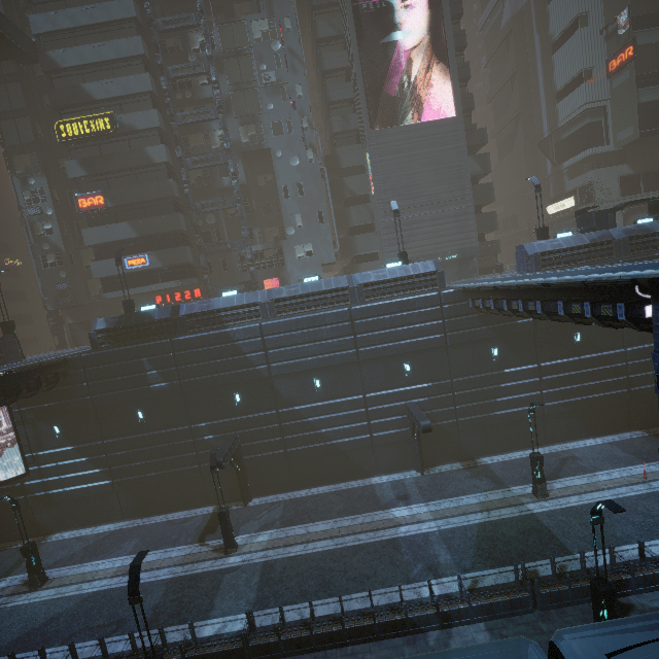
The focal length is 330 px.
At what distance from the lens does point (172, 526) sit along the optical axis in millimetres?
21406

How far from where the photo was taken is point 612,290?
34.4 ft

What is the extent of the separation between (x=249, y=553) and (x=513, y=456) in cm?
1786

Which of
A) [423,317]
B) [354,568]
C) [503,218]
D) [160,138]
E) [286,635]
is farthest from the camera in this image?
[503,218]

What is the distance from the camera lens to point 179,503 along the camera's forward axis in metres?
23.0

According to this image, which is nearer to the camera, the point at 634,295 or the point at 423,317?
the point at 634,295

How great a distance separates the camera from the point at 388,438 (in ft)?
74.2

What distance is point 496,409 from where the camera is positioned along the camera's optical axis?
74.0ft

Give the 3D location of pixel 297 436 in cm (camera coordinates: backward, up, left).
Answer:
(-2245, -726, 221)

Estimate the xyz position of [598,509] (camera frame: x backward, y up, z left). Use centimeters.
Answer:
(-1011, -551, -826)

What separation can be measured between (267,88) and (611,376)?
124ft

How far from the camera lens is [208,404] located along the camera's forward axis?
2230 centimetres

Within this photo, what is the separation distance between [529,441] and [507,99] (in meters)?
57.3

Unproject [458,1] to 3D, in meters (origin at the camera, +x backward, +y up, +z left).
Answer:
(-32.81, 32.66, -12.87)

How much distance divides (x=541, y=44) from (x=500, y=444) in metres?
53.7

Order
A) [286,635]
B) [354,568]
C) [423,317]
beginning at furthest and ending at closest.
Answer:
[423,317] > [354,568] > [286,635]

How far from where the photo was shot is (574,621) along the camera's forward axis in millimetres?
11859

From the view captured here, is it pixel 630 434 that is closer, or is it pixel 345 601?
pixel 345 601

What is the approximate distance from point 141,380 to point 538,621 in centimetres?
2349

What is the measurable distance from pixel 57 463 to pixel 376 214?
3290cm

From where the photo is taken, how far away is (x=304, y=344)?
72.0 ft

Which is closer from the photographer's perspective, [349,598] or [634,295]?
[634,295]

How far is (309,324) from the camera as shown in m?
21.7
